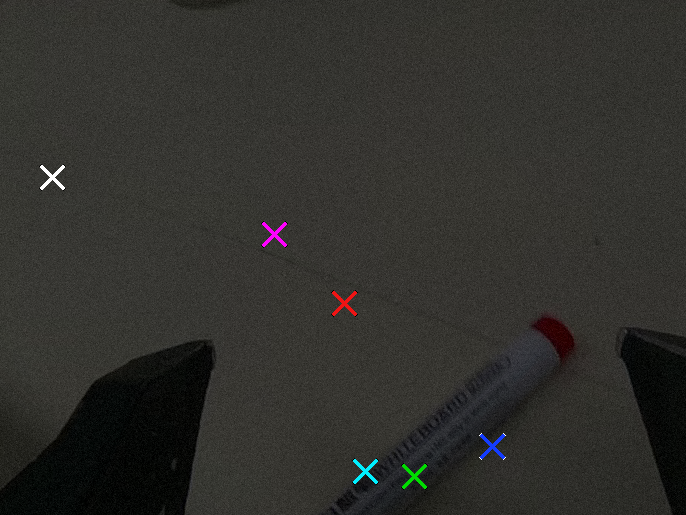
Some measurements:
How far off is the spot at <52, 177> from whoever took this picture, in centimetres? approximately 30.0 cm
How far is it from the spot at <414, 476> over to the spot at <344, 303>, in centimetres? approximately 7.3 cm
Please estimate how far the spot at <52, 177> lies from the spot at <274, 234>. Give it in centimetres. approximately 13.4 cm
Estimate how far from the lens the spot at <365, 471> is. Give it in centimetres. approximately 17.6 cm
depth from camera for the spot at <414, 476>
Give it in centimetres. approximately 16.1 cm
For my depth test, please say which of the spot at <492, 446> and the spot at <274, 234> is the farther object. the spot at <274, 234>
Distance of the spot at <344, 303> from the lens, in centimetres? approximately 21.6 cm
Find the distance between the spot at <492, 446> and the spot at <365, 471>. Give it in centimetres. approximately 3.9 cm
